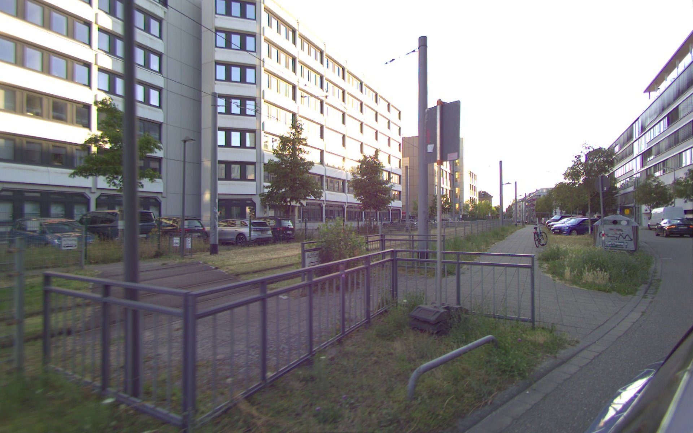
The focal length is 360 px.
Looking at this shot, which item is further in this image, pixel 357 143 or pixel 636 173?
pixel 636 173

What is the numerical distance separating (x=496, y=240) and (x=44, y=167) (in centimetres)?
3057

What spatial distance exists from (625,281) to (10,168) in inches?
1284

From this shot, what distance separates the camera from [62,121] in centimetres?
2672

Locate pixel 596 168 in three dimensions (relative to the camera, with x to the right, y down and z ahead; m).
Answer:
(17.59, -2.94, 24.78)

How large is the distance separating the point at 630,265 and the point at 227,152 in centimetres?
3262

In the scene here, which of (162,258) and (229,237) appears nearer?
(162,258)

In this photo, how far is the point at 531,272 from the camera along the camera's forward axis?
9.45 metres

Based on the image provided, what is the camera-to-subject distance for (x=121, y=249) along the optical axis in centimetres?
1277

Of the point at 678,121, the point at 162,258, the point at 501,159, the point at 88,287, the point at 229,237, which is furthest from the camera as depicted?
the point at 678,121

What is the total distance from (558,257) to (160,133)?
33456 mm

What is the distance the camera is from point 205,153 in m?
35.4

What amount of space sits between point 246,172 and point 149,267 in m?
25.9

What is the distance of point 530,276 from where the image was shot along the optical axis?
8.83 meters

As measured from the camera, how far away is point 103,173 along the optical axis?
13993 millimetres

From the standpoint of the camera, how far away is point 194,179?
3658 cm

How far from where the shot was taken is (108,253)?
41.8 feet

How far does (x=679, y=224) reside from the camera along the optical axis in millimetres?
26796

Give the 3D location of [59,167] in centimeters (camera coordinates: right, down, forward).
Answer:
(-2075, -319, 2630)

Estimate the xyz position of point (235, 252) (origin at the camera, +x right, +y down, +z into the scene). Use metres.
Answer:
(-4.67, 1.70, 15.69)

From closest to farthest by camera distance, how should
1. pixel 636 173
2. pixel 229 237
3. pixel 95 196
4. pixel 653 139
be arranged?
pixel 229 237
pixel 95 196
pixel 653 139
pixel 636 173

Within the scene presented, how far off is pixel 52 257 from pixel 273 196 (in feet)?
47.8
